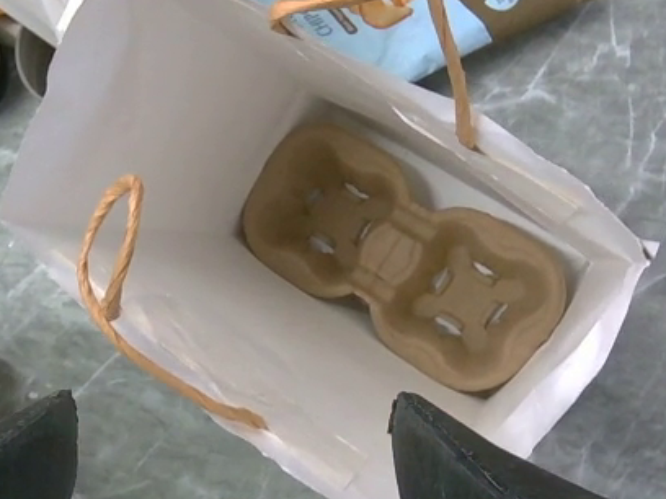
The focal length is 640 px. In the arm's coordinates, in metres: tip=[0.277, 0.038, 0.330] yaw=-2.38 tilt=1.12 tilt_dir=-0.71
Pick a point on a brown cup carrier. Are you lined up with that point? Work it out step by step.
Brown cup carrier: pixel (464, 294)
Going straight down, the gripper lands at: (289, 433)
Gap right in the picture ~ 0.089 m
Gap up in the picture ~ 0.110 m
Picture right, in the arm's axes = (cos(yaw), sin(yaw)) = (cos(-2.38), sin(-2.38)) = (-0.724, -0.690)
Picture up, in the arm's axes = (-sin(yaw), cos(yaw)) = (0.690, -0.724)
Move = gap right * picture right + gap up * picture up = 0.089 * (-0.724, -0.690) + 0.110 * (0.690, -0.724) = (0.011, -0.141) m
New position = tip + move = (0.277, 0.038) + (0.011, -0.141) = (0.288, -0.103) m
Length of the move = sqrt(0.011**2 + (-0.141)**2) = 0.141 m
Lined up (within 0.02 m)? 0.141 >= 0.02, so no
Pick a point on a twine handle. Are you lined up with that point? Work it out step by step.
Twine handle: pixel (105, 310)
Going straight down, the gripper lands at: (289, 433)
Gap right in the picture ~ -0.052 m
Gap up in the picture ~ 0.036 m
Picture right, in the arm's axes = (cos(yaw), sin(yaw)) = (cos(-2.38), sin(-2.38)) = (-0.724, -0.690)
Picture up, in the arm's axes = (-sin(yaw), cos(yaw)) = (0.690, -0.724)
Move = gap right * picture right + gap up * picture up = -0.052 * (-0.724, -0.690) + 0.036 * (0.690, -0.724) = (0.062, 0.010) m
New position = tip + move = (0.277, 0.038) + (0.062, 0.010) = (0.339, 0.048) m
Length of the move = sqrt(0.062**2 + 0.010**2) = 0.063 m
Lined up (within 0.02 m)? 0.063 >= 0.02, so no
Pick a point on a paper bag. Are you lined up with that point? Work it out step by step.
Paper bag: pixel (196, 93)
Going straight down, the gripper lands at: (289, 433)
Gap right in the picture ~ -0.051 m
Gap up in the picture ~ 0.169 m
Picture right, in the arm's axes = (cos(yaw), sin(yaw)) = (cos(-2.38), sin(-2.38)) = (-0.724, -0.690)
Picture up, in the arm's axes = (-sin(yaw), cos(yaw)) = (0.690, -0.724)
Move = gap right * picture right + gap up * picture up = -0.051 * (-0.724, -0.690) + 0.169 * (0.690, -0.724) = (0.154, -0.087) m
New position = tip + move = (0.277, 0.038) + (0.154, -0.087) = (0.431, -0.049) m
Length of the move = sqrt(0.154**2 + (-0.087)**2) = 0.177 m
Lined up (within 0.02 m)? 0.177 >= 0.02, so no
